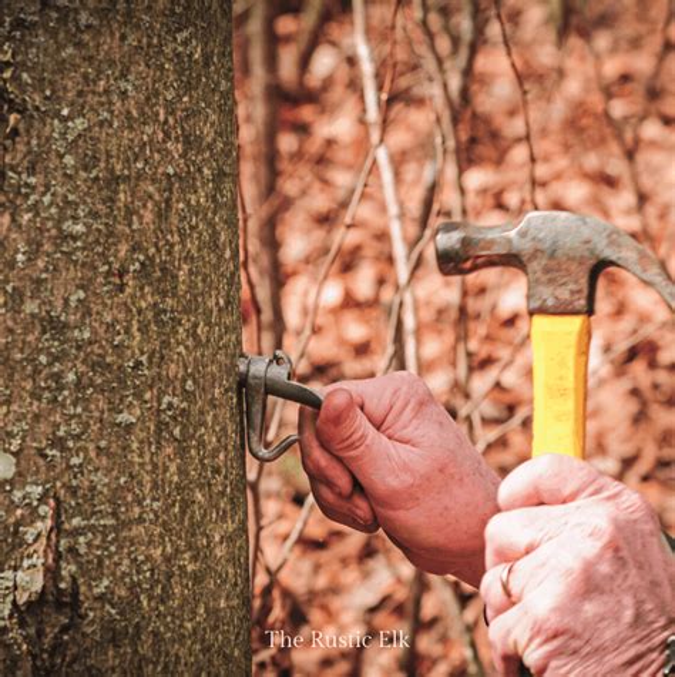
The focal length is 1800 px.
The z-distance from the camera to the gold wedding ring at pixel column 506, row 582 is 92.8 centimeters.
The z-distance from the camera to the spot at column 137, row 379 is 82.0 centimeters.
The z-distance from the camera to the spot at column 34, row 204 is 80.0 centimeters.
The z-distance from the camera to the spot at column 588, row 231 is 96.8 centimeters.
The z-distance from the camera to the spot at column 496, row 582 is 93.4 centimeters.
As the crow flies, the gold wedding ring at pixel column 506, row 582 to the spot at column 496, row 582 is 0.8 centimeters.
